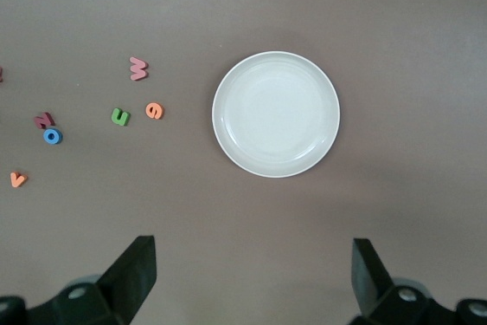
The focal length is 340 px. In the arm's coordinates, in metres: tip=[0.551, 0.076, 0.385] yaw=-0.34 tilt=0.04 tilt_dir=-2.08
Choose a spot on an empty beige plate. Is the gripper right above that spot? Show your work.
Empty beige plate: at (277, 113)
Going straight down, the gripper lands at: (271, 123)
Offset right in the image ≈ 0.009 m
Offset up in the image ≈ 0.017 m
Image right, in the arm's axes = (cos(yaw), sin(yaw)) = (cos(-0.34), sin(-0.34)) = (0.943, -0.333)
Image up, in the arm's axes = (-sin(yaw), cos(yaw)) = (0.333, 0.943)
Move = offset right × image right + offset up × image up = 0.009 × (0.943, -0.333) + 0.017 × (0.333, 0.943) = (0.014, 0.013) m
Goal = tip + move = (0.551, 0.076) + (0.014, 0.013) = (0.565, 0.089) m
Distance to move = √(0.014² + 0.013²) = 0.019 m
Lined up (within 0.02 m)? 0.019 < 0.02, so yes
